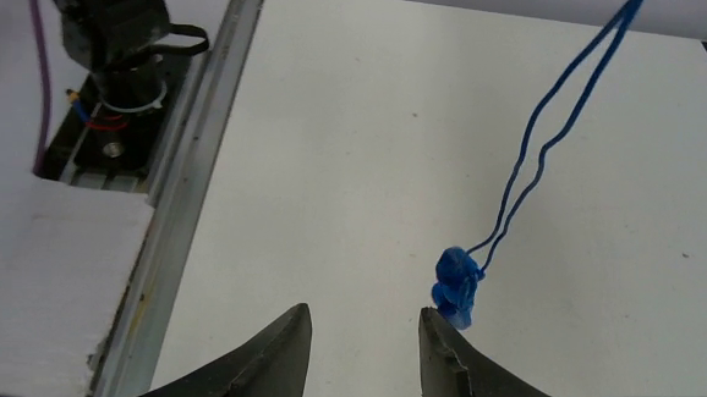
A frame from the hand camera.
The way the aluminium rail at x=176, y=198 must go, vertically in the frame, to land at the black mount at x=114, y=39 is up.
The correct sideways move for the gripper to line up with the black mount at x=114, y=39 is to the left.
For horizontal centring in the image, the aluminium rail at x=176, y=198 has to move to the right.
